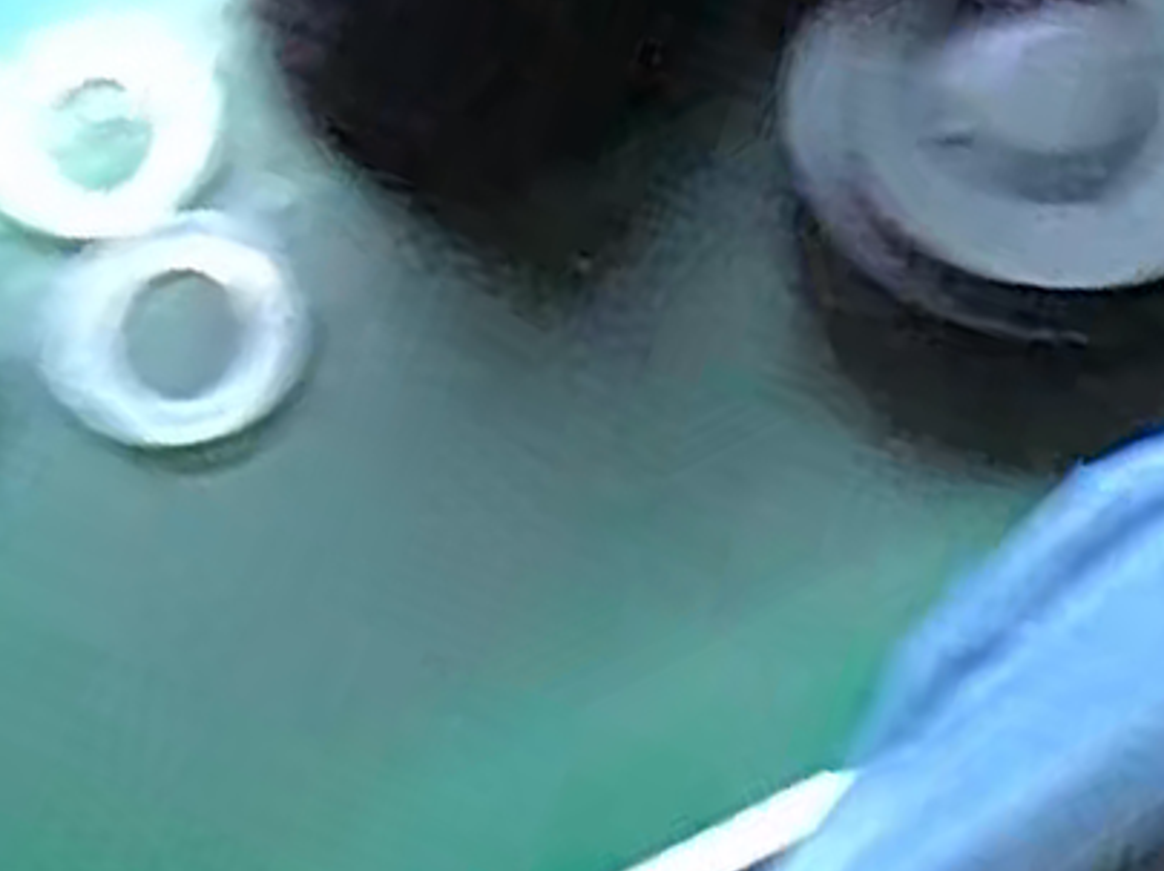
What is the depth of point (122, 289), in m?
0.542
